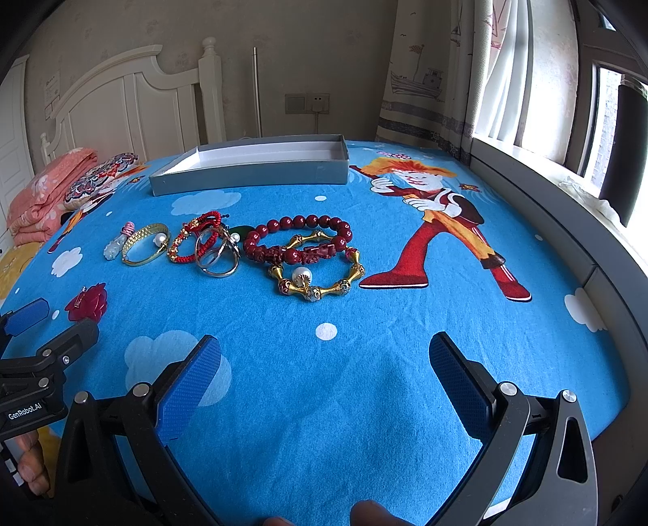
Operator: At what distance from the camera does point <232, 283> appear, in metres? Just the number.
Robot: 0.174
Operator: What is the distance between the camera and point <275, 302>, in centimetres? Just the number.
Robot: 16.1
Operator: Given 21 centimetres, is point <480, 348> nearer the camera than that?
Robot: Yep.
